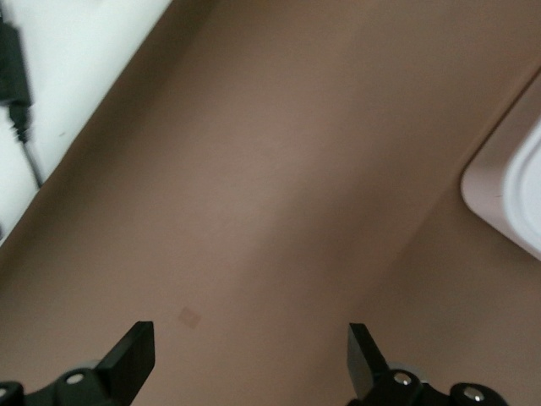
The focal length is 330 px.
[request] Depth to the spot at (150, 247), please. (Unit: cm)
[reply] Looks like 44.1 centimetres.
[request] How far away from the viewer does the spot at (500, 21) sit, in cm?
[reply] Approximately 39.9 centimetres.
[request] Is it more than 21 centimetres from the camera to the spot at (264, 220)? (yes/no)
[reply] Yes.
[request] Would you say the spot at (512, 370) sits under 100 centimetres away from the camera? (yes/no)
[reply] Yes.
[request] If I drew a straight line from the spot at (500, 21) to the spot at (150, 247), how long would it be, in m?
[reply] About 0.528 metres, straight-line.
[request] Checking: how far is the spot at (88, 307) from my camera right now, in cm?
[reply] Looks like 45.3 centimetres.
